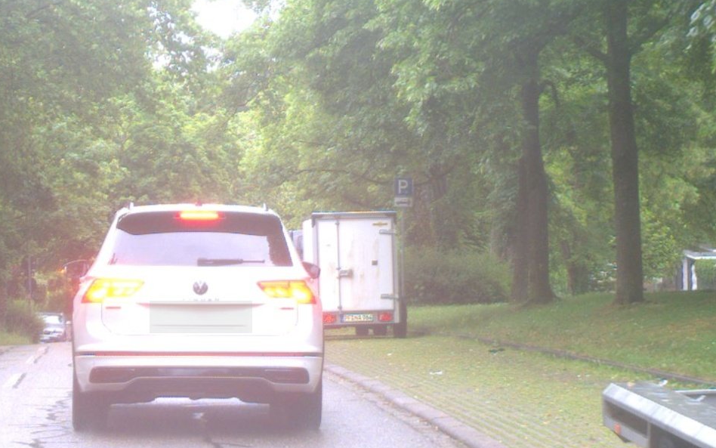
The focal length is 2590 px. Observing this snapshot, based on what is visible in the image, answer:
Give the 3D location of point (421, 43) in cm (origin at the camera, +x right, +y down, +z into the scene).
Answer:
(69, -193, 2792)

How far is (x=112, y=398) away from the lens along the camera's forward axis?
18.0 metres

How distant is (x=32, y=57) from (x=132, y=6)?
9.84 m

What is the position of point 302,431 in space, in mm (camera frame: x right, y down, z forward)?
(-394, 1457, 18297)

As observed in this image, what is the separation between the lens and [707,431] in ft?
35.8

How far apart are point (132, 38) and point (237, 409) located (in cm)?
3388

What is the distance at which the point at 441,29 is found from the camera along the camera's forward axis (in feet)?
91.4

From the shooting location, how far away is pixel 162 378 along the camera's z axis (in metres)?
17.6

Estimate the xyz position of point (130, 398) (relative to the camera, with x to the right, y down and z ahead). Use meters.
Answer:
(-1.59, 1.21, 18.00)

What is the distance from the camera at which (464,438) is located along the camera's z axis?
18.5 metres

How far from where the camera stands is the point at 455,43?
27.8 m

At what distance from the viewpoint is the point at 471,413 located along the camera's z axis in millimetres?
20522

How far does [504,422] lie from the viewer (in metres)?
19.3

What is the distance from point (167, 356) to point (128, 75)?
114 feet

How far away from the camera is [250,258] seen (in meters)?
17.7
